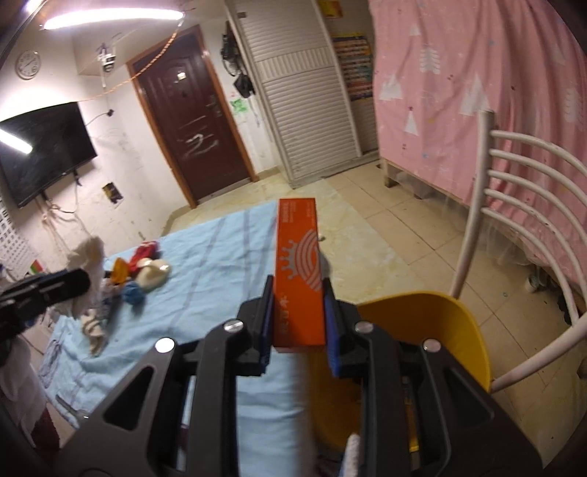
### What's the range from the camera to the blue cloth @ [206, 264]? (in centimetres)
27.6

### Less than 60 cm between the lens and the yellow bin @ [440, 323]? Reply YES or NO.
YES

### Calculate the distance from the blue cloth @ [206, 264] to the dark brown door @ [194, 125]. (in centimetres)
244.2

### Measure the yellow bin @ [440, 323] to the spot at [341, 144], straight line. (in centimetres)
199.3

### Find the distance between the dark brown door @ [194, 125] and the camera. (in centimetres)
212.8

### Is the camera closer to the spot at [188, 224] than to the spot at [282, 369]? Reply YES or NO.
NO

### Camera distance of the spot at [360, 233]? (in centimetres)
137.8

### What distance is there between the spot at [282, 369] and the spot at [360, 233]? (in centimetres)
129.9

